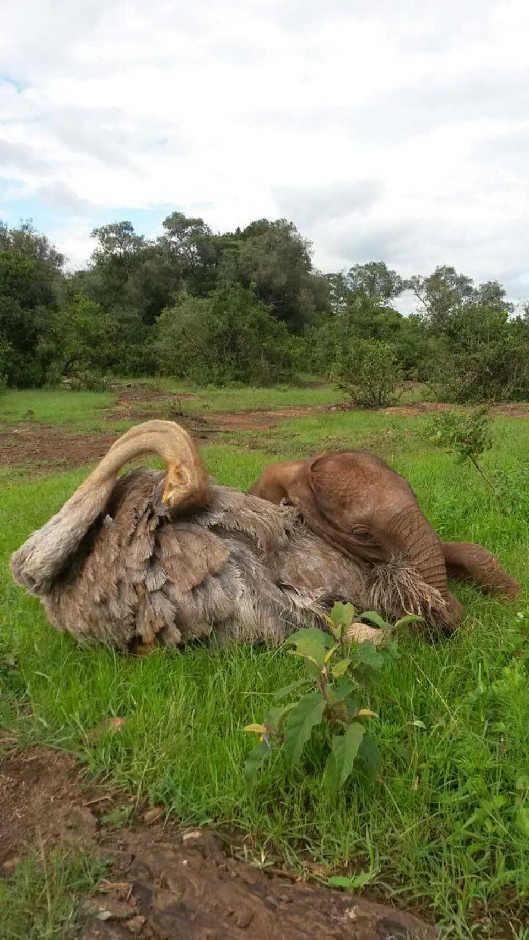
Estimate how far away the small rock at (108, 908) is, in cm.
181.3
